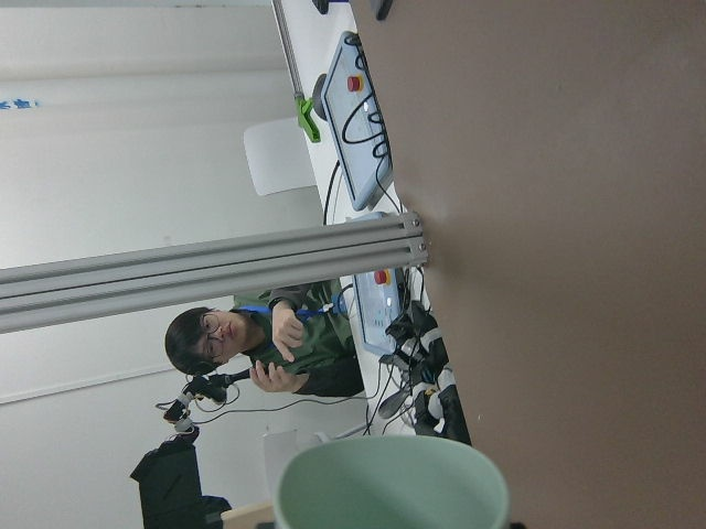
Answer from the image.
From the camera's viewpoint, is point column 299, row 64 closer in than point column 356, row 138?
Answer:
No
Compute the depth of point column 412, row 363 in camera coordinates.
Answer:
0.906 metres
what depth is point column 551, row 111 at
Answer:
0.424 metres
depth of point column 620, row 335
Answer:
0.393 metres
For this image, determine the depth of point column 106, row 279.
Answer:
0.550 metres
